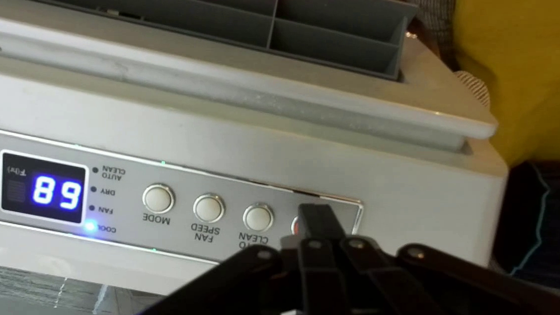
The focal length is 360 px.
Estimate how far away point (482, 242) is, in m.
0.192
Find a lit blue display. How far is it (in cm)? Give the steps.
Location: (45, 188)
Endpoints: (2, 181), (86, 195)
Size in the image = sqrt((86 - 2)**2 + (195 - 181)**2) = 85 px
True size ~ 4.1 cm
Distance from the camera = focal length * true size / size in the image = 360 * 4.1 / 85 = 17.4 cm
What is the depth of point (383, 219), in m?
0.187
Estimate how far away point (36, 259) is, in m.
0.192
